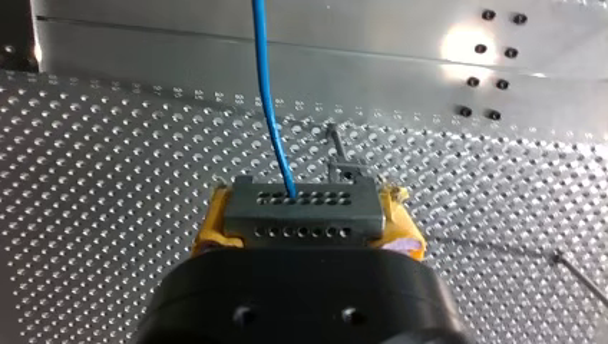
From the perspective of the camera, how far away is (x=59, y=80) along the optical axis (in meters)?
0.439

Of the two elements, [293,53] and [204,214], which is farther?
[204,214]

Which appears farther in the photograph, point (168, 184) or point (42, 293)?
point (42, 293)

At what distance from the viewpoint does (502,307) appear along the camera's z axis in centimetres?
53.7

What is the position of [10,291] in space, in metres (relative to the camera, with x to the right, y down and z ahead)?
(-0.360, 0.131, 0.527)

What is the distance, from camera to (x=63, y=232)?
1.638ft

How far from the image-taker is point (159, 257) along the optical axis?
0.511m

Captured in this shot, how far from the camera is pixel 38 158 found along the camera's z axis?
468 mm

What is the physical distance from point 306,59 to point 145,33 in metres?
0.159

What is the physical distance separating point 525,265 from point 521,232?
45 mm

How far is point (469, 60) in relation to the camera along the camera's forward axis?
43.2 cm

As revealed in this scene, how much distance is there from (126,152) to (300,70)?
0.206 meters

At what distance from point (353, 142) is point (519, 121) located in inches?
6.86

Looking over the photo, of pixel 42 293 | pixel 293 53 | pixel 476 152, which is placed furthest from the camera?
pixel 42 293

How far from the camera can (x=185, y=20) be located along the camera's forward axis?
1.374 feet

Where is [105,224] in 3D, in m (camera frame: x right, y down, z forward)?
(-0.229, 0.046, 0.496)

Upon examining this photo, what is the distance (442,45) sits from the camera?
1.400ft
